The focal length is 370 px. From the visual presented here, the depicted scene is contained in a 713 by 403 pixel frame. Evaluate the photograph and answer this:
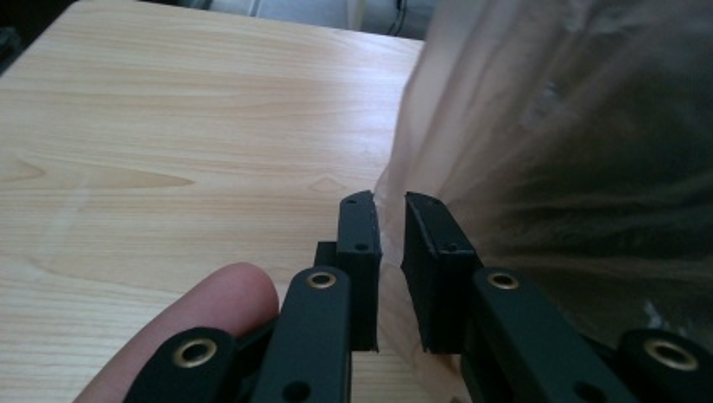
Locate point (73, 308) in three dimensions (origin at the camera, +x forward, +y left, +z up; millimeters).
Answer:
(147, 115, -43)

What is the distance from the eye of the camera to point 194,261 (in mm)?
169

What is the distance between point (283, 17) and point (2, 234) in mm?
1650

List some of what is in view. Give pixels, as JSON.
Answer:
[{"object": "translucent plastic bag", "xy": [538, 143]}]

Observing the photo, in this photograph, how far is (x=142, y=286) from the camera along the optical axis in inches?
6.21

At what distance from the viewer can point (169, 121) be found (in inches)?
8.68

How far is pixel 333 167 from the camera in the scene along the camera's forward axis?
0.221 m

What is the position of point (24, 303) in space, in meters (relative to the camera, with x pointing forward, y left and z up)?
(0.146, 0.133, -0.041)

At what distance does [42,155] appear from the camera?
7.46 inches

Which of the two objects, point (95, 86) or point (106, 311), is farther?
point (95, 86)

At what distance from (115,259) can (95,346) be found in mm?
38

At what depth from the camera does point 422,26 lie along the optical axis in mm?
1773

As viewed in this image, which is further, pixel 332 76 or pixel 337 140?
pixel 332 76

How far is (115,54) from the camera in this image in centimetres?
25.0

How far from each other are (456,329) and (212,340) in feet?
0.164

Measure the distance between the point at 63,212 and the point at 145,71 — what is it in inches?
4.64

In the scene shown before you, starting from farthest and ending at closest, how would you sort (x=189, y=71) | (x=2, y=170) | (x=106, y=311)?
1. (x=189, y=71)
2. (x=2, y=170)
3. (x=106, y=311)

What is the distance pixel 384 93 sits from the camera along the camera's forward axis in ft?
0.910
